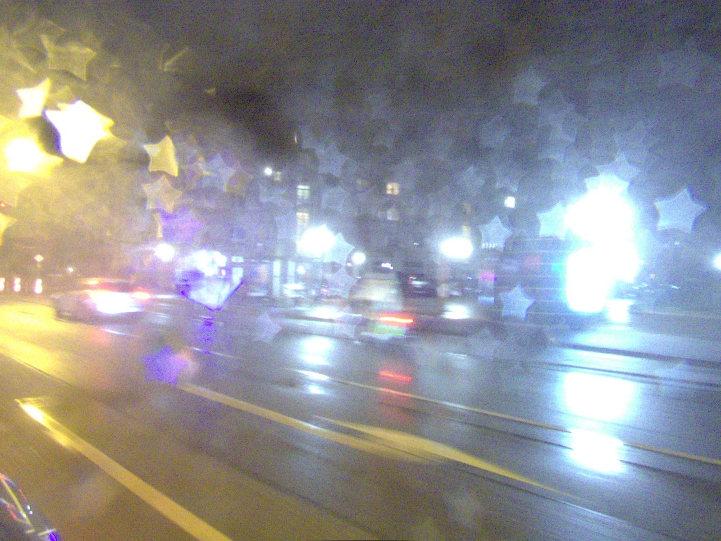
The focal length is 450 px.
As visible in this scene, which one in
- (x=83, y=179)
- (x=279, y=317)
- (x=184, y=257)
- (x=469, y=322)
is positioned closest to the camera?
(x=469, y=322)

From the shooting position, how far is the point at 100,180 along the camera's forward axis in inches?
2074

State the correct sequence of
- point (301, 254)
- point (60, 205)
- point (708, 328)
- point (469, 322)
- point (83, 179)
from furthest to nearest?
point (60, 205) → point (83, 179) → point (301, 254) → point (469, 322) → point (708, 328)

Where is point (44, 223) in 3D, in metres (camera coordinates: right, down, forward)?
(-54.01, -7.76, 77.68)

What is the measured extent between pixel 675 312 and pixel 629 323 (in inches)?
227

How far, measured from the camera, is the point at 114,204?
50.6 meters

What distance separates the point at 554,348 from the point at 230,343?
8.23m

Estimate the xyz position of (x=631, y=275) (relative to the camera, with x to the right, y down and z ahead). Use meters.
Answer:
(12.47, 0.23, 20.50)

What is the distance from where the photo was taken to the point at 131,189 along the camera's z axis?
4949 cm

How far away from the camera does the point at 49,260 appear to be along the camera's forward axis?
7315 centimetres

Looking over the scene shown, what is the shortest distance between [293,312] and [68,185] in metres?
61.1

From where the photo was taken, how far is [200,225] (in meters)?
43.7

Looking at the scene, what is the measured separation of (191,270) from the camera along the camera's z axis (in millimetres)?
43287

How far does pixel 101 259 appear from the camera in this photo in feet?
177

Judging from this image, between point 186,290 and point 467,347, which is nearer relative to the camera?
point 467,347

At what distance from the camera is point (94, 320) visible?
48.6ft

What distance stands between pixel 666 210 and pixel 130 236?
171 ft

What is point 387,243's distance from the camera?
172ft

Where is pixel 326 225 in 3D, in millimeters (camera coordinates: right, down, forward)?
(-3763, -4828, 49209)

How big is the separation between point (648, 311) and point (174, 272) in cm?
4332

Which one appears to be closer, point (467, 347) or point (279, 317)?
point (467, 347)

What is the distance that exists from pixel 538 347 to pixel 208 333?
33.1 ft

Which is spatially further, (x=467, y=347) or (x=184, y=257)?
(x=184, y=257)
